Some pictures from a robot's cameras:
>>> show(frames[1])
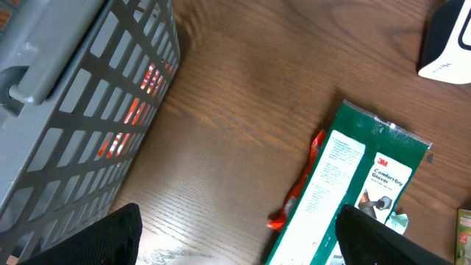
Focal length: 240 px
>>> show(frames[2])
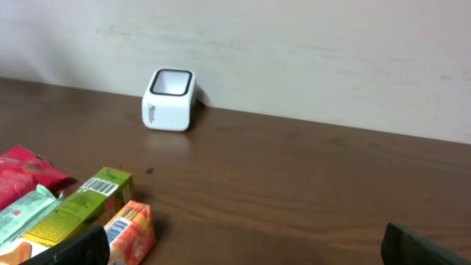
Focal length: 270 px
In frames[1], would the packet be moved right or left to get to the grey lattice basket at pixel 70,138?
left
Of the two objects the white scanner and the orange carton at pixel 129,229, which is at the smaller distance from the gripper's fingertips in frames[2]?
orange carton
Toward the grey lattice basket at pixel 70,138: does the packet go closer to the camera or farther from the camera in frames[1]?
closer
